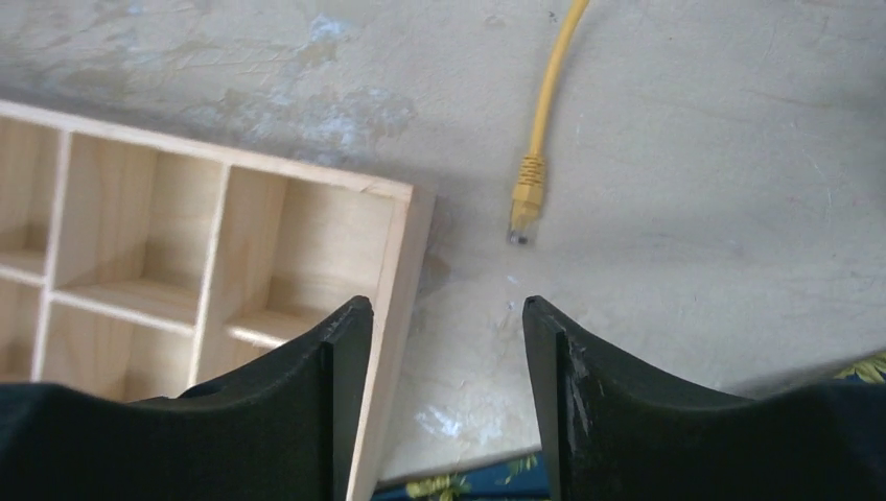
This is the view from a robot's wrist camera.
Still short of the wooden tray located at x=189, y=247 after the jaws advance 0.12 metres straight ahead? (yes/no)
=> No.
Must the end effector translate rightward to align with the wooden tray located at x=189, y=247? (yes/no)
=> No.
